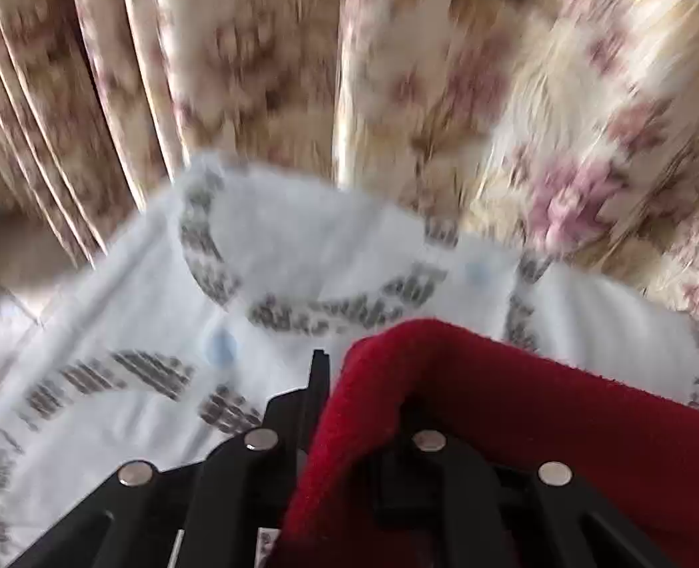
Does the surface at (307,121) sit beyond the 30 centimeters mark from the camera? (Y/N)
Y.
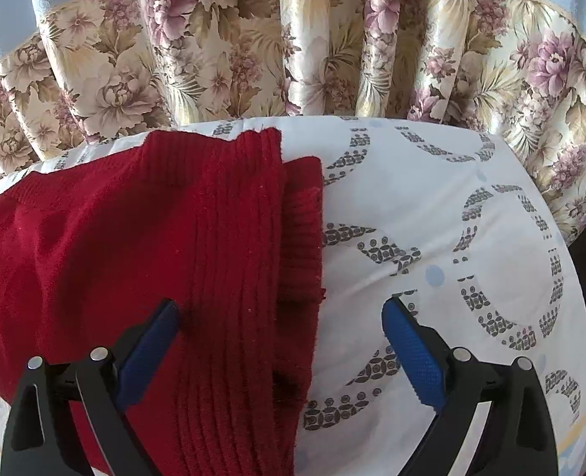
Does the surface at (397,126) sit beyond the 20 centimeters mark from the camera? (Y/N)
Y.
